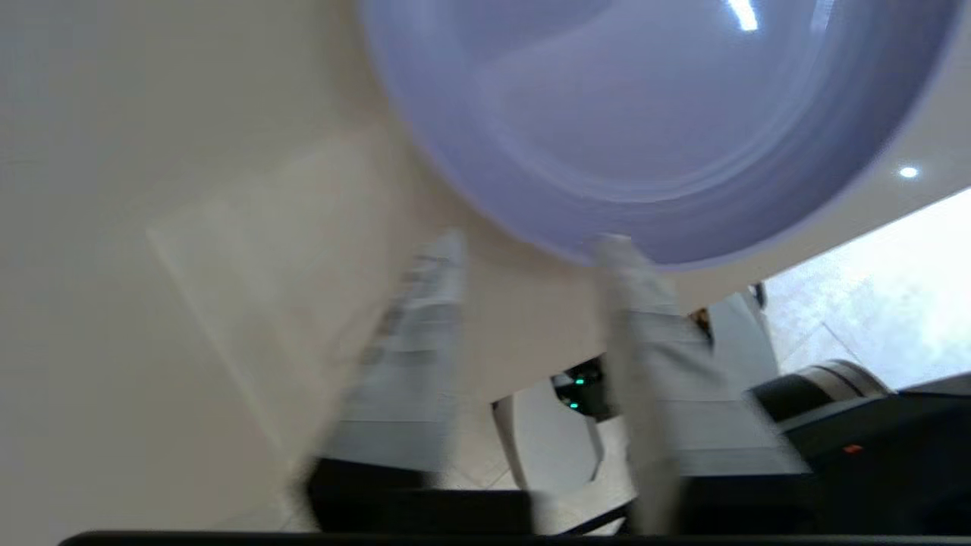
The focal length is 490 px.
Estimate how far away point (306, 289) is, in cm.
19.8
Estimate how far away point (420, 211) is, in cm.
19.5
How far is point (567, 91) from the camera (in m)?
0.185
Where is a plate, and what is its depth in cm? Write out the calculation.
Pixel: (652, 113)
Edges: (412, 132), (896, 132)
Size in the image = 896 - 412 = 484 px
Actual size ≈ 16.9 cm
Distance from the camera = focal length · actual size / size in the image = 490 · 16.9 / 484 = 17.1 cm
